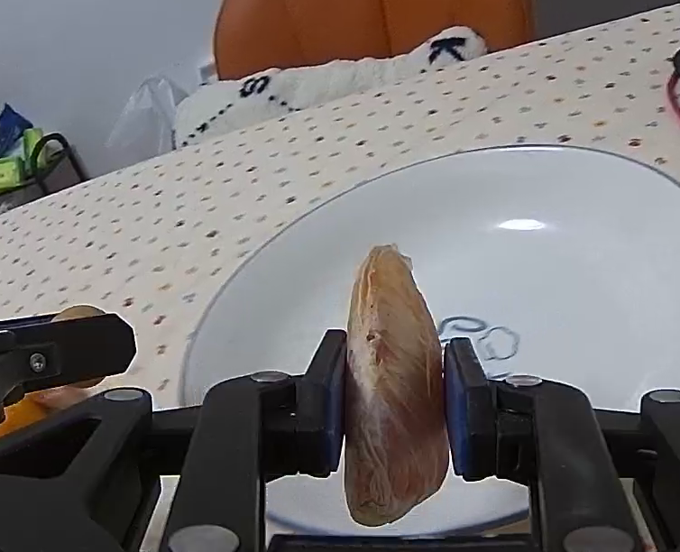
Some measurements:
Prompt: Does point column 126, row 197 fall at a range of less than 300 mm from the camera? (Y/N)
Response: N.

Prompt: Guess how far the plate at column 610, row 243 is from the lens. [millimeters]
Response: Estimated at 259 mm.

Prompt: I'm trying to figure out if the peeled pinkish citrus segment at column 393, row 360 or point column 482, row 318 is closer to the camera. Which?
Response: The peeled pinkish citrus segment at column 393, row 360 is nearer.

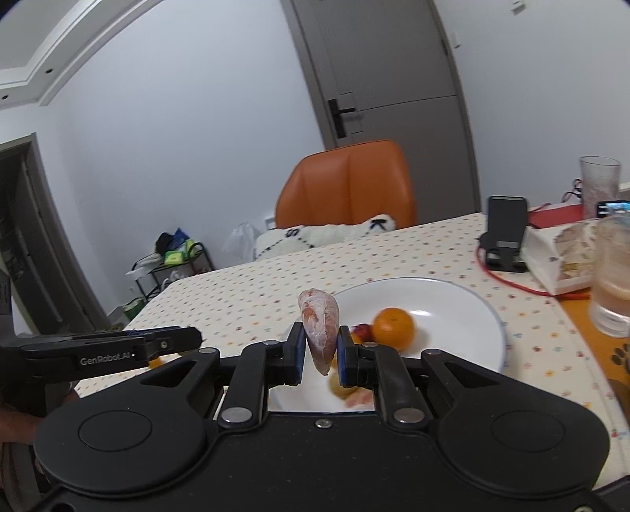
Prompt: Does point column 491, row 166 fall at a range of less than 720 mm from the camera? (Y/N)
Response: N.

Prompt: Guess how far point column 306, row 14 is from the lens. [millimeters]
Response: Estimated at 1281 mm.

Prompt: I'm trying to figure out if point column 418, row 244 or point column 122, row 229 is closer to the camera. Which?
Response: Point column 418, row 244 is nearer.

